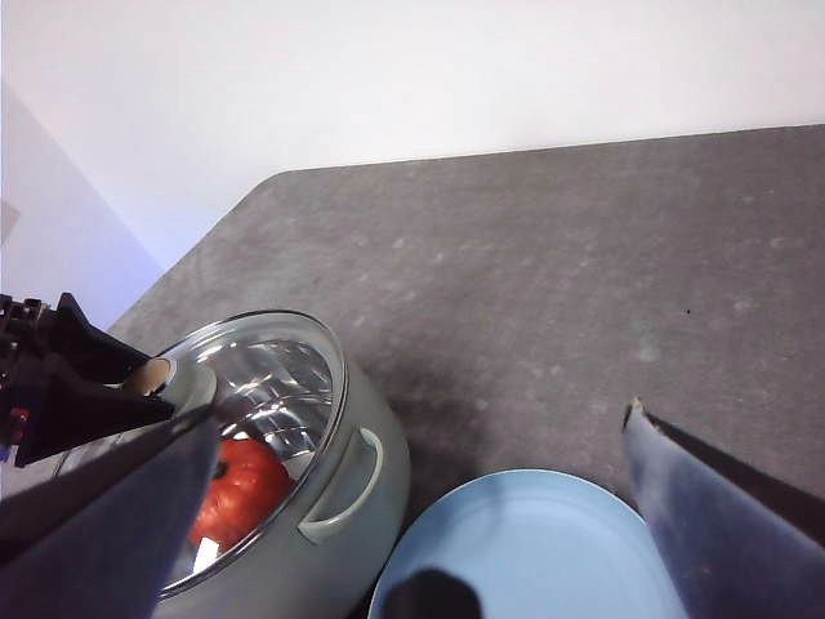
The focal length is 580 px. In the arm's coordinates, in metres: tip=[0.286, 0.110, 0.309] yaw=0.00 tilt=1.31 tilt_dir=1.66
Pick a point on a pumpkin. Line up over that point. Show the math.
Pumpkin: at (245, 482)
Going straight down, the gripper lands: below the image
Offset right in the image ~ -0.194 m
Offset up in the image ~ 0.163 m
Image right, in the arm's axes = (cos(yaw), sin(yaw)) = (cos(0.00), sin(0.00)) = (1.000, 0.000)
Image up, in the arm's axes = (-sin(yaw), cos(yaw)) = (0.000, 1.000)
Move = offset right * image right + offset up * image up = -0.194 * (1.000, 0.000) + 0.163 * (0.000, 1.000) = (-0.194, 0.163) m
Goal = tip + move = (0.286, 0.110) + (-0.194, 0.163) = (0.092, 0.273) m
Length of the move = sqrt((-0.194)**2 + 0.163**2) = 0.253 m
Lined up already (within 0.02 m)? 0.253 >= 0.02, so no
